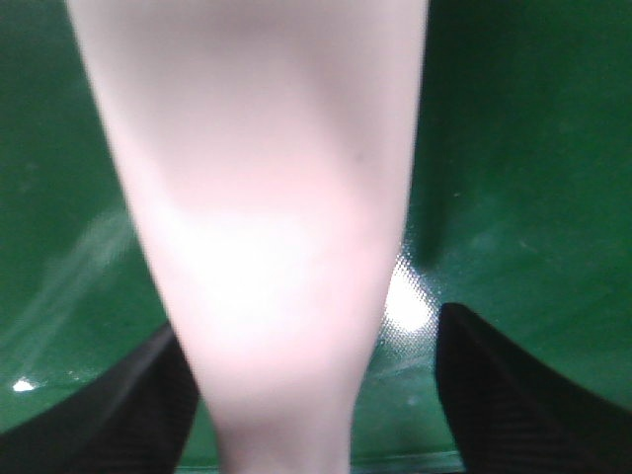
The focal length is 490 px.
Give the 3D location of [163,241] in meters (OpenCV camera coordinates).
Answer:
(-0.025, 0.003, 0.081)

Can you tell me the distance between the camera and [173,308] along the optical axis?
93mm

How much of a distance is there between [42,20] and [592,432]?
0.13 m

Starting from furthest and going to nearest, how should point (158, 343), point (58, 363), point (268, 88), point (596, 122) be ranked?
point (58, 363) > point (596, 122) > point (158, 343) > point (268, 88)

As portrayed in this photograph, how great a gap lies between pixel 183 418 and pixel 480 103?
0.320 feet

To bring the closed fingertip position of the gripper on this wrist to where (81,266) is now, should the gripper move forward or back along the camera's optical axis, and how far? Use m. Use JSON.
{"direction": "forward", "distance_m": 0.030}

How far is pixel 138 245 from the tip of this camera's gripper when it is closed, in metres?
0.06

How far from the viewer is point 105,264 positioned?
149mm

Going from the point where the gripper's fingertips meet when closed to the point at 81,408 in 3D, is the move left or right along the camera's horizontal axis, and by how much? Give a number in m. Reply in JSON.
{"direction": "left", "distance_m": 0.037}

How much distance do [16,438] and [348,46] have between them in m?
0.07

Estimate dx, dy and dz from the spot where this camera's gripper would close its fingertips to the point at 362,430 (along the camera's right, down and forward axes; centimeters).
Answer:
(1.7, 5.0, 6.7)

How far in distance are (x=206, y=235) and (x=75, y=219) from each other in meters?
0.08

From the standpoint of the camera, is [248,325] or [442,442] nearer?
[248,325]

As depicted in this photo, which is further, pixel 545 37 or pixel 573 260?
pixel 573 260

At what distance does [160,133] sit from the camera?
0.07m

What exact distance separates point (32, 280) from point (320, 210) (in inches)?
4.70

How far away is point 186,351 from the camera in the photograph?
10.6 centimetres

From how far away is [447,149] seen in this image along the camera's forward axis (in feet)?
0.40

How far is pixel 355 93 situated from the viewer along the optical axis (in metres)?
0.07

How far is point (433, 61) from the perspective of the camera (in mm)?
110

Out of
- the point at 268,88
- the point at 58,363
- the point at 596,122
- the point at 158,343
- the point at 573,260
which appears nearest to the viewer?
the point at 268,88

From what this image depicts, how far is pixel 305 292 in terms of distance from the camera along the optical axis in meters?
0.08

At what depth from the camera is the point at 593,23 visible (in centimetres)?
10.8

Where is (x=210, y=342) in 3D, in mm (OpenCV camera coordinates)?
(-19, 22, 88)

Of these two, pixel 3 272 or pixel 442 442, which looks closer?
pixel 3 272

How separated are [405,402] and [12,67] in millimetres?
157

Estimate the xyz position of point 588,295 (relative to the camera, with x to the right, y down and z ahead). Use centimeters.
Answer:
(8.2, 2.3, 15.0)
